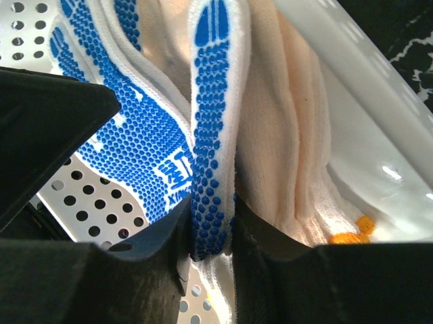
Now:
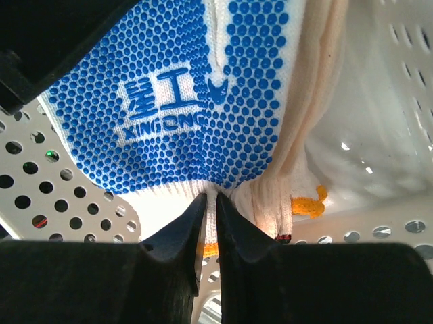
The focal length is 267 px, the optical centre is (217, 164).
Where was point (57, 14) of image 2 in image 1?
moved
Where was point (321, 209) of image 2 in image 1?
hidden
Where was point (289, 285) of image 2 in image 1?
on the gripper
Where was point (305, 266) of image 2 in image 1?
on the gripper
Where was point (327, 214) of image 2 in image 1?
hidden
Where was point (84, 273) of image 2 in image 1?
on the gripper
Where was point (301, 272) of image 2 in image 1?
on the gripper
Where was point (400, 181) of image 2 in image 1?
out of view
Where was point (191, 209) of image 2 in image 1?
on the gripper
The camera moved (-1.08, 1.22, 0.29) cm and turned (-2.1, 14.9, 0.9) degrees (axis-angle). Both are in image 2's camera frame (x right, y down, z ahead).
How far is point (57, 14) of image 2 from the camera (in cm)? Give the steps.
Match in image 1: it moved, so can't triangulate
Depth ≈ 8.0 cm
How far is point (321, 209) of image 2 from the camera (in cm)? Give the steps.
Match in image 1: hidden, so can't triangulate
Depth ≈ 15.1 cm
